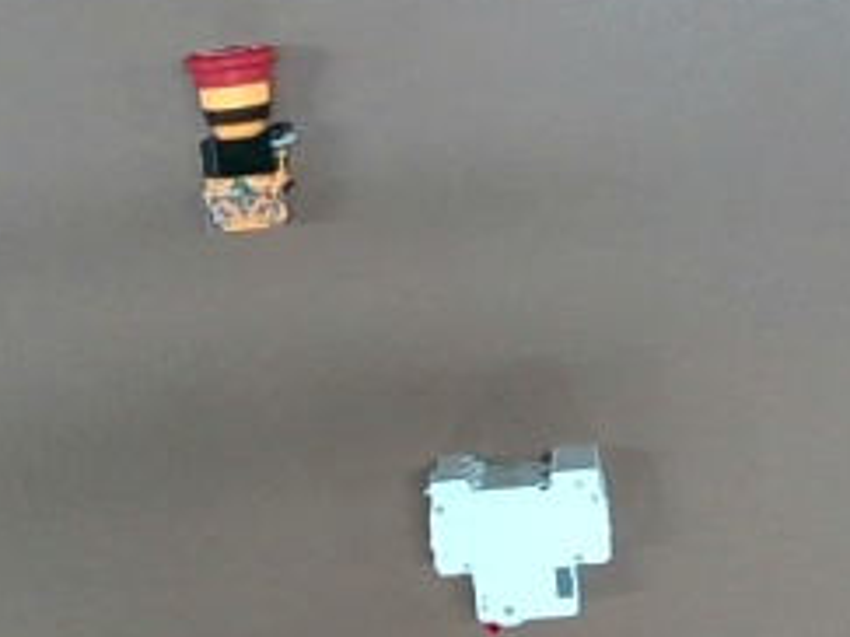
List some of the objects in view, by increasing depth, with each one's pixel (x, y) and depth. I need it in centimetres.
1. small toy figure: [246, 155], 57.4 cm
2. small toy figure: [522, 533], 58.4 cm

